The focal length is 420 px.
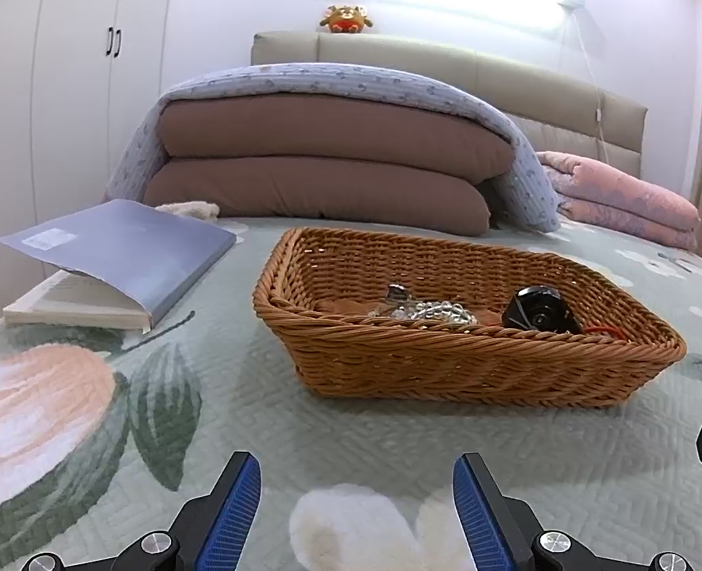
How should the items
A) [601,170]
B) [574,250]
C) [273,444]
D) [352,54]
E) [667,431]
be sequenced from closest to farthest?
[273,444]
[667,431]
[574,250]
[601,170]
[352,54]

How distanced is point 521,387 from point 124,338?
0.29 meters

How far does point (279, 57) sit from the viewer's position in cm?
158.9

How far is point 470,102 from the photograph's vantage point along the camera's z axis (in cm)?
67.8

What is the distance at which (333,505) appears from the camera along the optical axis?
167 millimetres

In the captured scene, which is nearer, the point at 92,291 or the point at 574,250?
the point at 92,291

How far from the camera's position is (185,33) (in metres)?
1.69

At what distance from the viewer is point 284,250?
0.30 m

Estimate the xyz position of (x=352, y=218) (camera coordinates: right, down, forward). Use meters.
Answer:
(0.001, -0.117, 0.713)

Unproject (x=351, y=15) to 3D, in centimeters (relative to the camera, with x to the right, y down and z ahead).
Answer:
(-0.6, -123.4, 160.3)

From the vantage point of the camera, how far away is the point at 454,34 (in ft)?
5.56

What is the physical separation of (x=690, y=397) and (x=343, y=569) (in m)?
0.33

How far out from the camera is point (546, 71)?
5.264ft

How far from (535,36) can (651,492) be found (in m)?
2.17

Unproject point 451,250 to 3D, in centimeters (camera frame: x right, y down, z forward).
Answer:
(9.0, -3.3, 36.6)

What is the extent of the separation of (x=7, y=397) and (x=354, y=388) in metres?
0.24

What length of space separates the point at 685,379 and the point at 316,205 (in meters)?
0.59

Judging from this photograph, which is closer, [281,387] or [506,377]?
[506,377]

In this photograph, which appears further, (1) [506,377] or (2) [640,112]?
(2) [640,112]

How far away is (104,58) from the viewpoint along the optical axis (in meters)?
1.25

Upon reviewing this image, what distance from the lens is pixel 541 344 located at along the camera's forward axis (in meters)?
0.20

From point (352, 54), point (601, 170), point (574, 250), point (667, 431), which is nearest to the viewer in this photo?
point (667, 431)

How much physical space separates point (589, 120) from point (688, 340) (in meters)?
1.67
